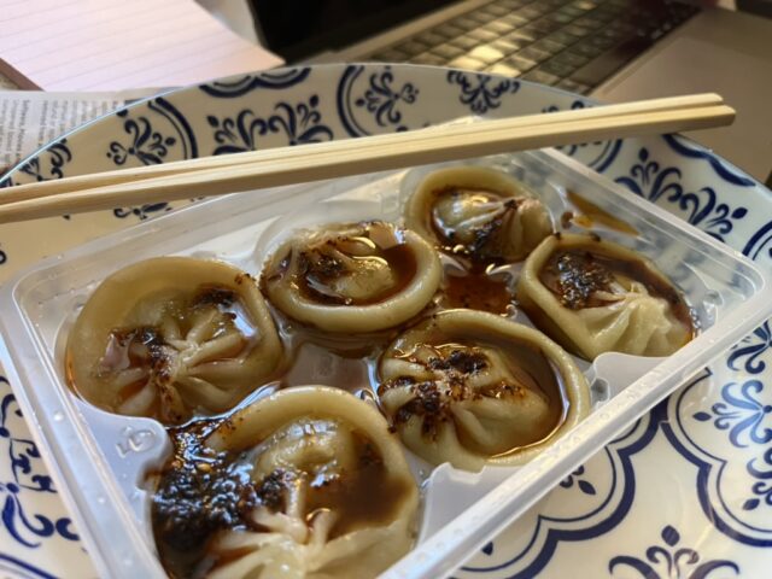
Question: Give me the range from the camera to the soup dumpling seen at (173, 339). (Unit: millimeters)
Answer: Around 270 millimeters.

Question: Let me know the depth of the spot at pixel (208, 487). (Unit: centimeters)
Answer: Around 23.9 centimeters.

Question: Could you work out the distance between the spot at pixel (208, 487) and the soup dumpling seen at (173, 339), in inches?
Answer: Around 1.8 inches.

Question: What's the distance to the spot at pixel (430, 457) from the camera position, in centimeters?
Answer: Around 25.5 centimeters.

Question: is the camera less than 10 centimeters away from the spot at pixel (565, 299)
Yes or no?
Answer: No.

